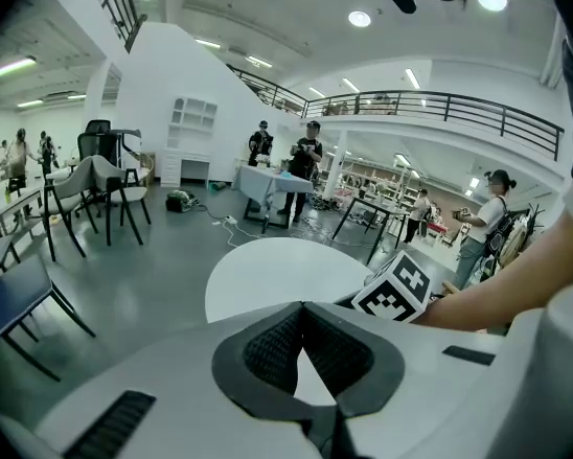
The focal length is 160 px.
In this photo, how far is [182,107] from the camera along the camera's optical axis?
103.30 inches

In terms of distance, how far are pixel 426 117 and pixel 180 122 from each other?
5.857 m

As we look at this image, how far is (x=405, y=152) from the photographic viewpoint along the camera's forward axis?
4.154 m

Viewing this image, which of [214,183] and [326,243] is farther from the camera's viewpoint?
[214,183]

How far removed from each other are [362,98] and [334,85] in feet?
11.635

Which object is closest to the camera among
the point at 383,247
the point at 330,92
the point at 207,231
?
the point at 207,231

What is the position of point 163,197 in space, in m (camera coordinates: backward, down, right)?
(-2.416, -0.551, -2.162)

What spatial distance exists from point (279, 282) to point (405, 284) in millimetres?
321

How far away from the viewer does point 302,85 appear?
670.2cm

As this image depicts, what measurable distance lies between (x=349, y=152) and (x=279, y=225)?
498.5cm

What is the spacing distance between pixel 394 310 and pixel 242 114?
4.664m

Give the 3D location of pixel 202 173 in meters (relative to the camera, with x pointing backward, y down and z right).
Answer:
(-3.693, -1.413, -2.150)

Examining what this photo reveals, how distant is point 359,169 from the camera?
5144mm

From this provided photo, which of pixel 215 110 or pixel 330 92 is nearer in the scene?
pixel 215 110

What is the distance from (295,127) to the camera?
5757mm

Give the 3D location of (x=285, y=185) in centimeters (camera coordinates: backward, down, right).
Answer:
(-176.2, -49.9, -1.0)

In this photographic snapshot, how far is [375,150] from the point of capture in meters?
4.964

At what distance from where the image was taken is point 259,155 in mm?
2083

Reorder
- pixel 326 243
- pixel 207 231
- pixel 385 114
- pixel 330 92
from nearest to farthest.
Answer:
pixel 207 231 < pixel 326 243 < pixel 385 114 < pixel 330 92

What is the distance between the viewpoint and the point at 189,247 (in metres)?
1.473

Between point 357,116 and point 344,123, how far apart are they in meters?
0.539

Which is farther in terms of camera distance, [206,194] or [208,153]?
[208,153]

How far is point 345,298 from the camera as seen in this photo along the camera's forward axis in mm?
286
